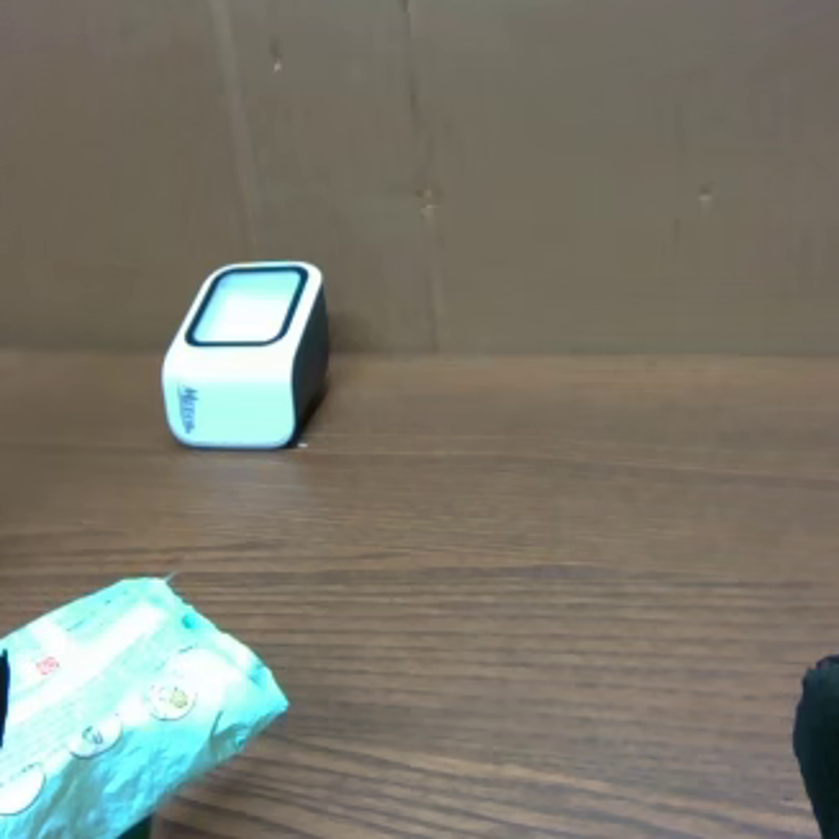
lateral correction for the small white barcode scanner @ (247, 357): Left
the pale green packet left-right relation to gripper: Left
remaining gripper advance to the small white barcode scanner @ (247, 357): 410 mm
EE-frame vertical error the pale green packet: 95 mm down
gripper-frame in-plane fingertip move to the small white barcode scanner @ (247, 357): 100 mm left; 128 mm down
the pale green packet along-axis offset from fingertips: 95 mm
